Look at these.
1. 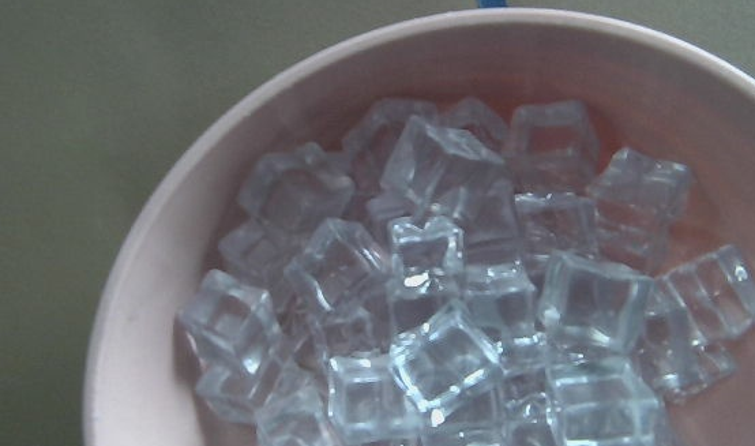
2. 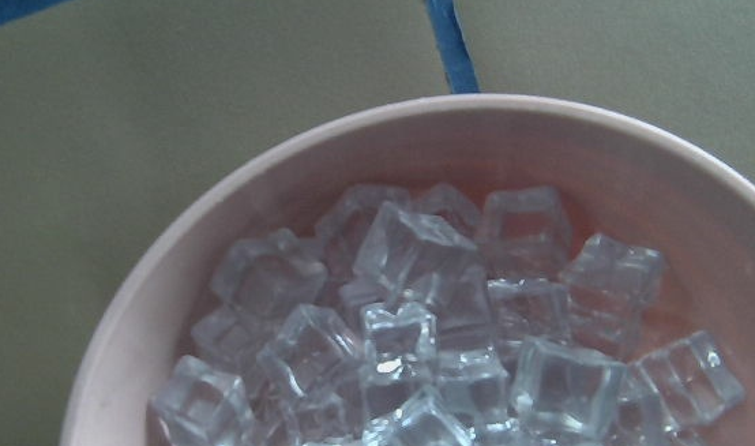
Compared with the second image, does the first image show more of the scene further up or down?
down
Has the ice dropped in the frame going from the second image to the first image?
no
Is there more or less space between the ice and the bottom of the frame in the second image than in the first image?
less
